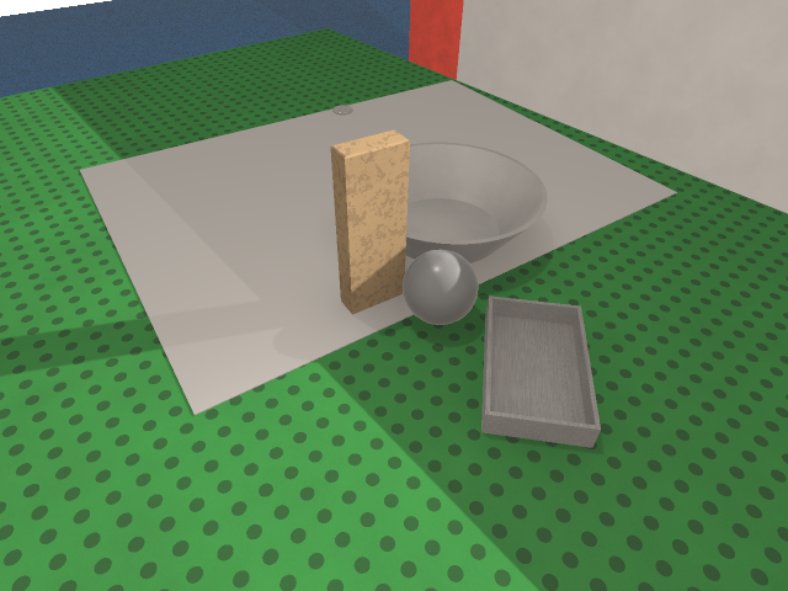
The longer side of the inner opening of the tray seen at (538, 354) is 7.9 cm.
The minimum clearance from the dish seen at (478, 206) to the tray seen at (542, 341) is 3.1 cm.
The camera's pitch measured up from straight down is 48°.
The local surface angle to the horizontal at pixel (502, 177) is 55°.
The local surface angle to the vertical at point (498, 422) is 1°.
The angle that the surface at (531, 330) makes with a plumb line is 90°.
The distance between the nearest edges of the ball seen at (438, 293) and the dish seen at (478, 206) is 0.5 cm.
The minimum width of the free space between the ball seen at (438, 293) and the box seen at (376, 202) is 0.5 cm.
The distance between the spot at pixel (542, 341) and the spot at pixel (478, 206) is 14.0 cm.
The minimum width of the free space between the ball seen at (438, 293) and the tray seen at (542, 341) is 0.8 cm.
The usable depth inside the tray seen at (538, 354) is 1.2 cm.
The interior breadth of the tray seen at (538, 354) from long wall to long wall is 4.8 cm.
